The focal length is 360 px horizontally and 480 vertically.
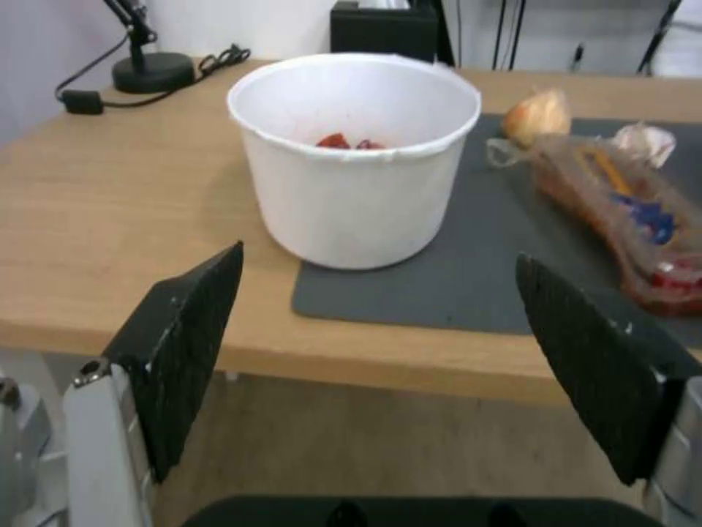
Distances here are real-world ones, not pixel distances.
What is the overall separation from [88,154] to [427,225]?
1.489ft

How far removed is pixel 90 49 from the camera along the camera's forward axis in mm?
805

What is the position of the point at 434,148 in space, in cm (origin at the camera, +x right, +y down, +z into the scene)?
(5.9, -6.0, 25.0)

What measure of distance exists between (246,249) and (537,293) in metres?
0.28

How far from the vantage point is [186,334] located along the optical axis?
89 mm

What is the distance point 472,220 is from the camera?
368mm

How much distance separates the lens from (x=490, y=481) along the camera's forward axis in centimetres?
102.1

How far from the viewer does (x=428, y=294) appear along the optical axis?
295mm

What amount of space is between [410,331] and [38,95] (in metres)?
1.05

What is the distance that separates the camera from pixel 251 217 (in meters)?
0.38

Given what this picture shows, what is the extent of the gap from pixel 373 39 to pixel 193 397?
0.67 m

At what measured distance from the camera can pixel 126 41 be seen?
78.9cm

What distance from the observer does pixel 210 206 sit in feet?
1.28

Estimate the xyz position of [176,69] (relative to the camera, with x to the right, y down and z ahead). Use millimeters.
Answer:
(-322, -270, 656)

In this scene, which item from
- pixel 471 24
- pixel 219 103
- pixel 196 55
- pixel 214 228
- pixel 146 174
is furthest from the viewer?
pixel 471 24

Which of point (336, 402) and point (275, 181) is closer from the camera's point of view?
point (275, 181)

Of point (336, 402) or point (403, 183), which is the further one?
point (336, 402)

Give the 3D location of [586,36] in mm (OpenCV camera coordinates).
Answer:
(1791, -1287, 2676)

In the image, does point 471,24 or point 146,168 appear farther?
point 471,24

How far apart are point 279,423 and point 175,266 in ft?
2.94

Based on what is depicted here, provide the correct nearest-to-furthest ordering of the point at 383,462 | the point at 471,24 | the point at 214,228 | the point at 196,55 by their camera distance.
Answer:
the point at 214,228 < the point at 196,55 < the point at 383,462 < the point at 471,24

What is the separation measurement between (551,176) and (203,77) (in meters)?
0.63

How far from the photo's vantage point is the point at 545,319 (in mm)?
107
